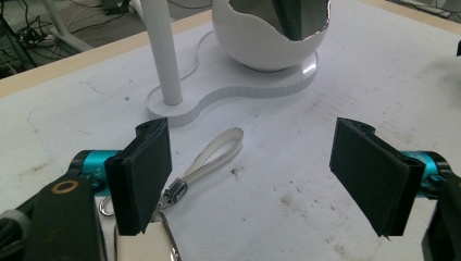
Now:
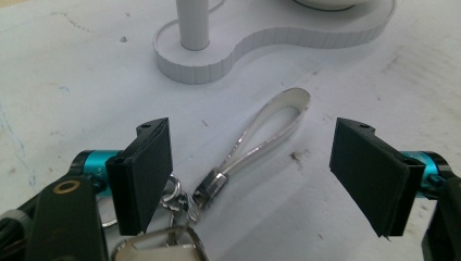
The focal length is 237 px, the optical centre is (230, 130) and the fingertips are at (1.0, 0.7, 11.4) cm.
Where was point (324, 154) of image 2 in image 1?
[254, 169]
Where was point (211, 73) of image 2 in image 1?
[182, 119]
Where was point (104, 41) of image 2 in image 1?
[114, 101]
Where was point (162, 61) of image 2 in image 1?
[151, 113]
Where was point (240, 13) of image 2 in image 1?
[206, 78]
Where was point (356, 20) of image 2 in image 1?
[287, 77]
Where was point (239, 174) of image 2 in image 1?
[196, 183]
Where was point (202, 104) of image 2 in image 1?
[176, 140]
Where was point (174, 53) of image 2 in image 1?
[159, 108]
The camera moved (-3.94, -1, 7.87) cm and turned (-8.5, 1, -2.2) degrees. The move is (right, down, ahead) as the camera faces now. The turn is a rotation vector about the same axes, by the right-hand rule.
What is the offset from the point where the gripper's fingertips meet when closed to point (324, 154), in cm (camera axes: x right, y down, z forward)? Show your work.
In image 1: (254, 169)
Lens distortion: small
Without the rotation = (254, 169) rotated by (8.5, -1, 2.2) degrees = (249, 134)
Shift in x = 249 - 324 = -75 px
Pixels from centre = 249 - 230 = 19 px
Depth = (focal length · move right - pixels from centre · move ahead) / shift = (237 · (-3.94) - 19 · 7.87) / (-75) = (-933.78 - 149.53) / (-75) = -1083.31 / (-75) = 14.4 cm
Right of the camera = (x - centre x) · depth / focal length = (324 - 230) · 14.4 / 237 = 5.7 cm
Down from the camera = (y - centre y) · depth / focal length = (154 - 130) · 14.4 / 237 = 1.5 cm
Offset = (right, down, depth) - fingertips = (5.7, 1.5, 14.4) - (1.0, 0.7, 11.4) = (4.7, 0.8, 3.0) cm
Is that point where the fingertips would close? no
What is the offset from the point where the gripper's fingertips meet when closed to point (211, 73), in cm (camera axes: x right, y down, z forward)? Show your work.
In image 1: (182, 119)
Lens distortion: small
Without the rotation = (182, 119) rotated by (8.5, -1, 2.2) degrees = (178, 81)
Shift in x = 178 - 211 = -33 px
Pixels from centre = 178 - 230 = -52 px
Depth = (focal length · move right - pixels from centre · move ahead) / shift = (237 · (-3.94) - (-52) · 7.87) / (-33) = (-933.78 - (-409.24)) / (-33) = -524.54 / (-33) = 15.9 cm
Right of the camera = (x - centre x) · depth / focal length = (211 - 230) · 15.9 / 237 = -1.3 cm
Down from the camera = (y - centre y) · depth / focal length = (73 - 130) · 15.9 / 237 = -3.8 cm
Offset = (right, down, depth) - fingertips = (-1.3, -3.8, 15.9) - (1.0, 0.7, 11.4) = (-2.3, -4.5, 4.5) cm
Is that point where the fingertips would close? no
